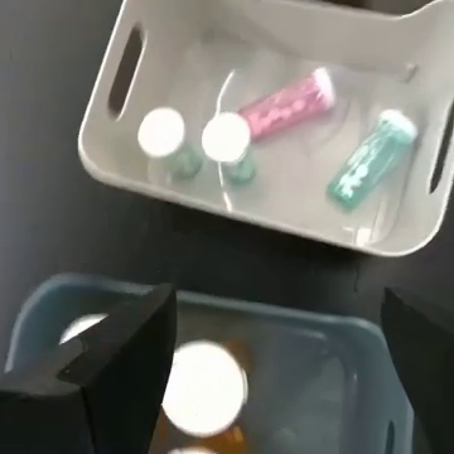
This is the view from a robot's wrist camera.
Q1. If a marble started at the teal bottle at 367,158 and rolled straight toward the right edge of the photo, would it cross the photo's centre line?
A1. no

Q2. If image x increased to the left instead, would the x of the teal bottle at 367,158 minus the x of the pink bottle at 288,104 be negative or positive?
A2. negative

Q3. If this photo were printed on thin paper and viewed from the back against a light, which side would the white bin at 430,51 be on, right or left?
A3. left

